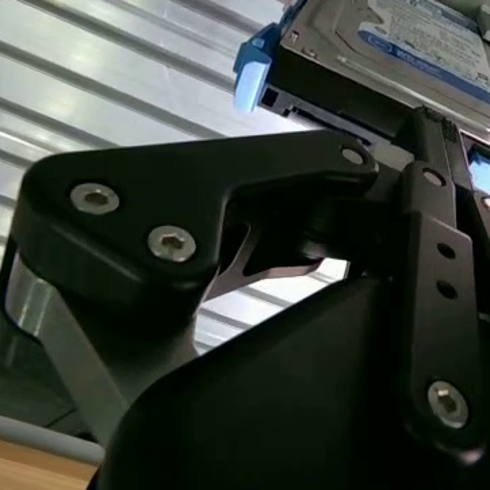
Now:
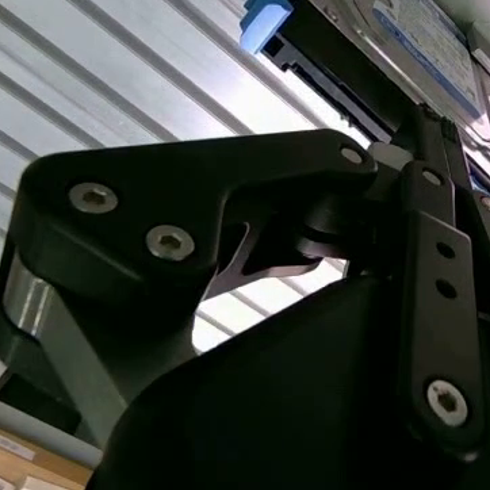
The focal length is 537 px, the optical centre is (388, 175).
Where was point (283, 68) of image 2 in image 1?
[285, 114]
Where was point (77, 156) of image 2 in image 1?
on the gripper
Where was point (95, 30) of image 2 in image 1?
[150, 123]
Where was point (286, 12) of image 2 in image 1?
[265, 66]
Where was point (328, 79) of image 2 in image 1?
[327, 111]
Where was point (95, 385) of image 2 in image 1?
on the gripper
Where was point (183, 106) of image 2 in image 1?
hidden
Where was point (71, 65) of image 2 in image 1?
hidden
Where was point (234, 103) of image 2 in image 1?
hidden
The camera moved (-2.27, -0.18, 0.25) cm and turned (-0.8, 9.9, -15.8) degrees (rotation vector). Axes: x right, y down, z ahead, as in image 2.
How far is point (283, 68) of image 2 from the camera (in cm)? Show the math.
Match in image 1: (285, 114)
Lens distortion: small
Without the rotation = (285, 114) rotated by (0.8, -9.9, 15.8) degrees = (208, 63)
Disparity in x = 208 - 283 = -75 px
Pixels from centre = 208 - 388 = -180 px
Depth = (focal length * move right - pixels from centre * move ahead) / disparity = (537 * (-2.27) - (-180) * 0.25) / (-75) = (-1218.99 - (-45)) / (-75) = -1173.99 / (-75) = 15.7 cm
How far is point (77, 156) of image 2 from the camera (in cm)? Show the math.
Match in image 1: it moves with the camera, so can't triangulate
Estimated depth ~ 7.9 cm
